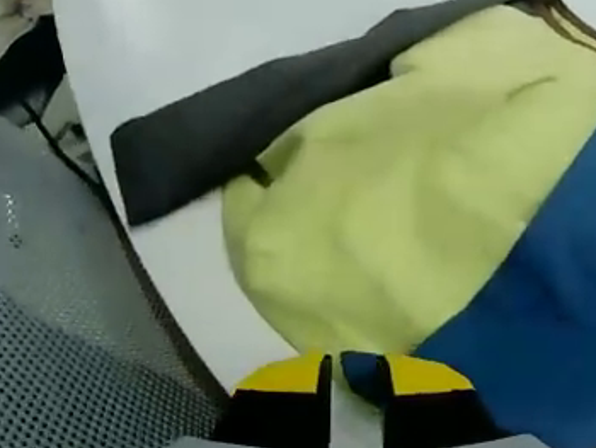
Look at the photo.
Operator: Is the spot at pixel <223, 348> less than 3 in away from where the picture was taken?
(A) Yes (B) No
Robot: B
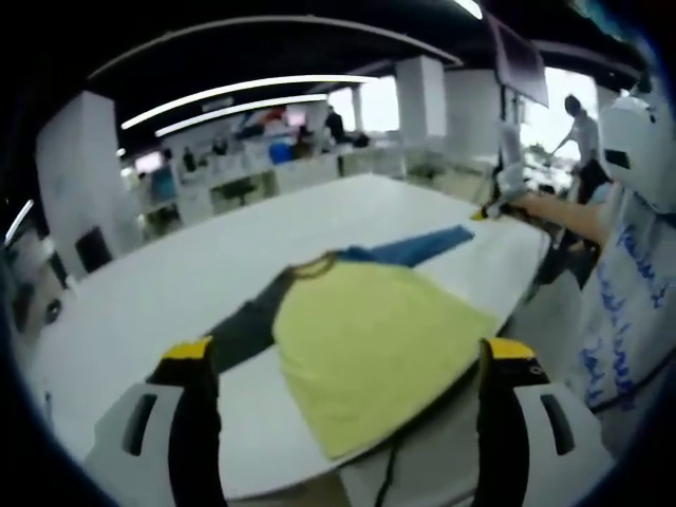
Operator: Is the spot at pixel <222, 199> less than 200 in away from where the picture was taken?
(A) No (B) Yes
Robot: B
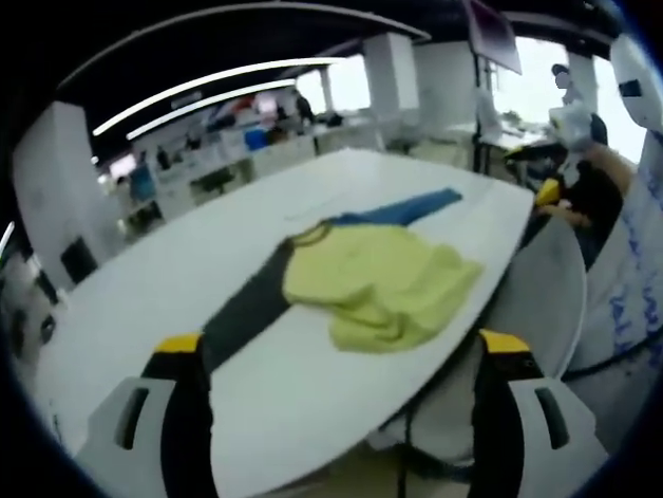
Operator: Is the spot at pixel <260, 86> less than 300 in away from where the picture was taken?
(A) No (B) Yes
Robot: B
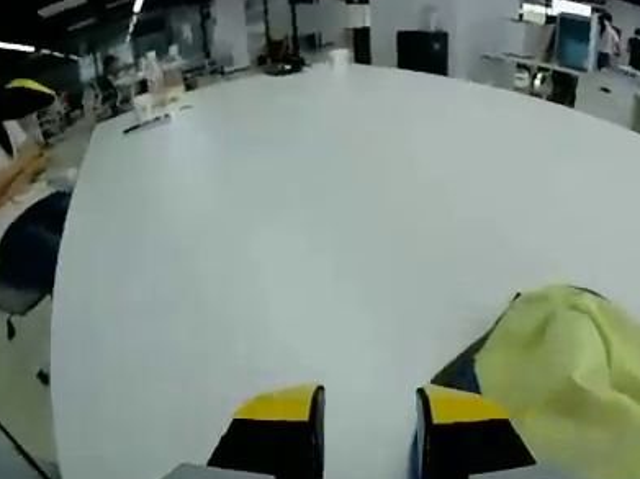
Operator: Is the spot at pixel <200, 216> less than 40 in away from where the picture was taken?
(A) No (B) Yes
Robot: B
